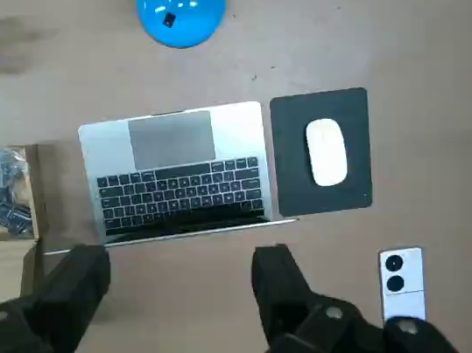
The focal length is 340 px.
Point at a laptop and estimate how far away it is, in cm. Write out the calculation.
Pixel: (181, 173)
Opposite edges: (88, 186), (266, 161)
Size in the image = sqrt((266 - 88)^2 + (186 - 161)^2) = 180 px
Actual size ≈ 30.6 cm
Depth = focal length * actual size / size in the image = 340 * 30.6 / 180 = 57.8 cm
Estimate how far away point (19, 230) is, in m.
0.56
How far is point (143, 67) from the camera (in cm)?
55.6
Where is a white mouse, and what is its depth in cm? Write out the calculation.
Pixel: (324, 134)
Opposite edges: (321, 119), (332, 185)
Size in the image = sqrt((332 - 321)^2 + (185 - 119)^2) = 67 px
Actual size ≈ 11.1 cm
Depth = focal length * actual size / size in the image = 340 * 11.1 / 67 = 56.3 cm
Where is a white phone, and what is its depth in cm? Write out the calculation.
Pixel: (402, 279)
Opposite edges: (381, 285), (423, 283)
Size in the image = sqrt((423 - 381)^2 + (285 - 283)^2) = 42 px
Actual size ≈ 7.6 cm
Depth = focal length * actual size / size in the image = 340 * 7.6 / 42 = 61.5 cm
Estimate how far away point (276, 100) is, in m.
0.56
